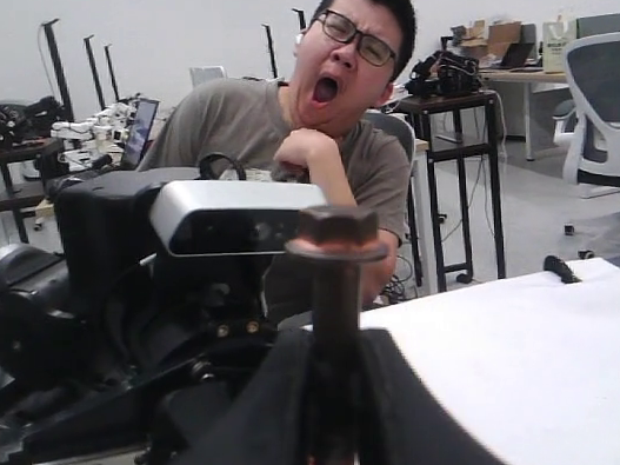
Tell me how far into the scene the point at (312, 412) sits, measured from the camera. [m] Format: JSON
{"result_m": 0.11}
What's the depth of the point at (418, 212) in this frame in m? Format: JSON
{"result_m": 2.12}
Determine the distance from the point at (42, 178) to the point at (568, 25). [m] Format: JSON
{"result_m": 3.04}
